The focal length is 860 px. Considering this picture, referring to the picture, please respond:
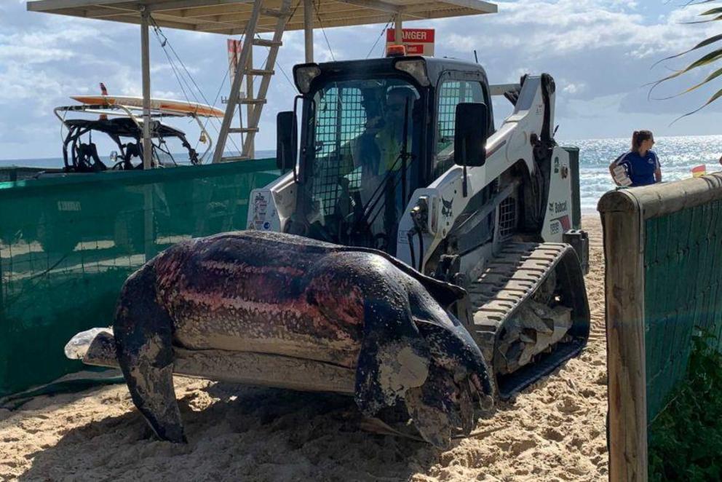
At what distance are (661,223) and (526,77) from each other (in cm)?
425

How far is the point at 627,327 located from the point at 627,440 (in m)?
0.51

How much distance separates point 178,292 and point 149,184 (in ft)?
10.8

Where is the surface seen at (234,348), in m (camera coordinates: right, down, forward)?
(-0.73, 0.62, 4.96)

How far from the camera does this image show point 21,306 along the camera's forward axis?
6840 millimetres

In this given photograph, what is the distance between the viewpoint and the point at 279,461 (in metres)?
5.00

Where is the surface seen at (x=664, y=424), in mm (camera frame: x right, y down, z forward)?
(1604, 969, 4547)

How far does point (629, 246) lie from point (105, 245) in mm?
5182

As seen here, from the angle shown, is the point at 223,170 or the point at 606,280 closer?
the point at 606,280

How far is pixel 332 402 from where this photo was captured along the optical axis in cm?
604

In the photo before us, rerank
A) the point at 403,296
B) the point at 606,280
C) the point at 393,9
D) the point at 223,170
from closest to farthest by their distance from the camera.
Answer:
the point at 606,280, the point at 403,296, the point at 223,170, the point at 393,9

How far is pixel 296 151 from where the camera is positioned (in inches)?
271

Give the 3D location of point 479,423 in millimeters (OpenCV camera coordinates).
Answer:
(791, 1211, 5707)

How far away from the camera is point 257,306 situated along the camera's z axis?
15.4 feet

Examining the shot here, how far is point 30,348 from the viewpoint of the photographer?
273 inches

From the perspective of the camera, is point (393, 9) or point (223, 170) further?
point (393, 9)

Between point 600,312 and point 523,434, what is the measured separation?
153 inches

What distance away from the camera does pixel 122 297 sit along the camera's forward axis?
5.14 meters

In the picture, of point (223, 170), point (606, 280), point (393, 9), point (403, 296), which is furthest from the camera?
point (393, 9)

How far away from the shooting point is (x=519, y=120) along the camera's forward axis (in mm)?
7520

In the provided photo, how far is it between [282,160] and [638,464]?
4.09 m

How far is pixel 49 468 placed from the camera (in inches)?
201

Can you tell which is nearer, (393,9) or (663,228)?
(663,228)
